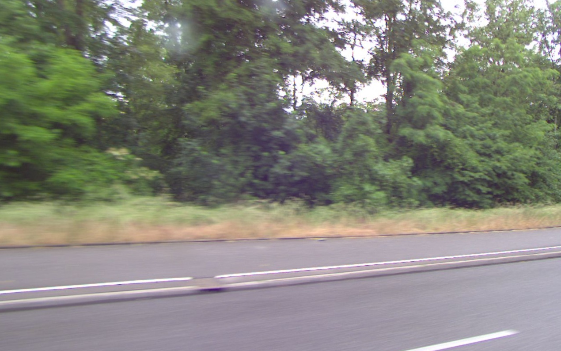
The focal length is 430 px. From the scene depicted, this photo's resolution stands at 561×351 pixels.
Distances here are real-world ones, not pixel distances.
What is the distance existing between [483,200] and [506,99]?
601 centimetres

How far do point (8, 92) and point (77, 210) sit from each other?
351cm

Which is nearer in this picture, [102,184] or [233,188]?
[102,184]

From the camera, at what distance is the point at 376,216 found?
12.5 meters

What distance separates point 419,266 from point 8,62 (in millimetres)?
10594

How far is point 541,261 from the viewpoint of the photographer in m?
9.27

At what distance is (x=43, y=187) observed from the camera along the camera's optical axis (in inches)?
523

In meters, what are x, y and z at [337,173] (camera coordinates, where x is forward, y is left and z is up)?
(15.63, -2.08, 0.09)

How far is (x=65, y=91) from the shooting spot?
13943 millimetres

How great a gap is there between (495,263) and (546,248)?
2.49 meters

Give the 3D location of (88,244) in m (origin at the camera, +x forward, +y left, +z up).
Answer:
(8.61, 3.71, -1.28)

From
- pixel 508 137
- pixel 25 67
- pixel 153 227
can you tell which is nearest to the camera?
pixel 153 227

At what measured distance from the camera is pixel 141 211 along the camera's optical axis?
33.3ft

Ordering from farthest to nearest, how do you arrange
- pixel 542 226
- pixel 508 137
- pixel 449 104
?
pixel 508 137 → pixel 449 104 → pixel 542 226

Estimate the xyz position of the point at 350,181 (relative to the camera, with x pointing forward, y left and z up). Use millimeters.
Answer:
(15205, -2481, -210)

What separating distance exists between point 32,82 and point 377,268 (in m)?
12.0

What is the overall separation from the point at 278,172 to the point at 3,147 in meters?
7.46

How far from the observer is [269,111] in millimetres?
14995

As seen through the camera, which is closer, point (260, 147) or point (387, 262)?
point (387, 262)

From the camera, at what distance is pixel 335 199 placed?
48.5ft

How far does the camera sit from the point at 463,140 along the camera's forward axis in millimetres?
17749

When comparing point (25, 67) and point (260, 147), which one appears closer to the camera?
point (25, 67)

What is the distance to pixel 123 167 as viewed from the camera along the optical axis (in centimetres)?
1450
